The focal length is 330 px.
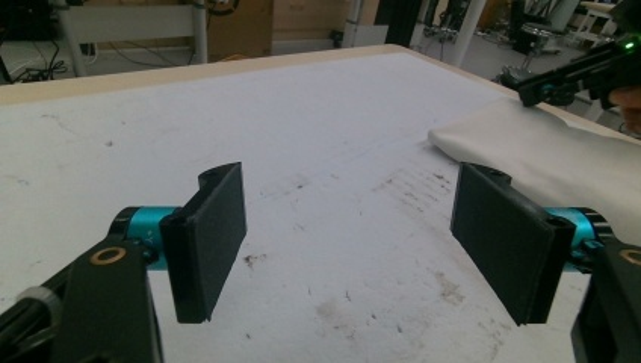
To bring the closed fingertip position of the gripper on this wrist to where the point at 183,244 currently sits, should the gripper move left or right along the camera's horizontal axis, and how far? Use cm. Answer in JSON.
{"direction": "left", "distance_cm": 4.0}

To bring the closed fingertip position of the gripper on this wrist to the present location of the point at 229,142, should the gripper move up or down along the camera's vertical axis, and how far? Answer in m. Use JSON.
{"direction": "up", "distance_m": 0.040}

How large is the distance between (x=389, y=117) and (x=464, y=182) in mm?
271

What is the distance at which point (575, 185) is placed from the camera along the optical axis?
269mm

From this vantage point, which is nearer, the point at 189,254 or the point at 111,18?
the point at 189,254

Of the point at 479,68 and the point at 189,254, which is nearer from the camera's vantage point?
the point at 189,254

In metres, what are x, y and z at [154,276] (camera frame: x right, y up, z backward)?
(-0.085, -0.049, -0.168)

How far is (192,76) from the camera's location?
37.6 cm

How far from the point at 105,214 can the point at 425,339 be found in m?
0.193

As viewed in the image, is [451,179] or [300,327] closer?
[300,327]

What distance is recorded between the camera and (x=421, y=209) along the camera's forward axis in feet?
0.805

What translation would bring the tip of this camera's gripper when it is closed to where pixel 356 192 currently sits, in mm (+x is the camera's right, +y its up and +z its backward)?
(17, -1, -136)

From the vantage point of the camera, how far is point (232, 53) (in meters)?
2.248

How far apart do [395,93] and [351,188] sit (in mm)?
231

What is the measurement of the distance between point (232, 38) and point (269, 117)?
2.141 meters

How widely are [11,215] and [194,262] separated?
183 mm

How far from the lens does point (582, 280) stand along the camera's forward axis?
0.212 meters

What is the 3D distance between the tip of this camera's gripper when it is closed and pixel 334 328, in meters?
0.080

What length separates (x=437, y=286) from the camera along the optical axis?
0.191 meters

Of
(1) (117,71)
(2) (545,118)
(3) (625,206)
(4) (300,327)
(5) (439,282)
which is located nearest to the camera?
(4) (300,327)

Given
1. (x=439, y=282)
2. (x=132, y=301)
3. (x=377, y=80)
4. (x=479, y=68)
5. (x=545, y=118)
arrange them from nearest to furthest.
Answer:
(x=132, y=301) < (x=439, y=282) < (x=545, y=118) < (x=377, y=80) < (x=479, y=68)

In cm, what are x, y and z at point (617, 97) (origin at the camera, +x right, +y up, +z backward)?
(29.8, 8.4, -32.7)

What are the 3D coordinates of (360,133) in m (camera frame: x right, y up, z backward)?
(0.040, 0.047, -0.327)

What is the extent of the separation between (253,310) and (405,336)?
0.252ft

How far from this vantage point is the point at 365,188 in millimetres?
256

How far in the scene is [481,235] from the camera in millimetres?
95

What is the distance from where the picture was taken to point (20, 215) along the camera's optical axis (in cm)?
18.5
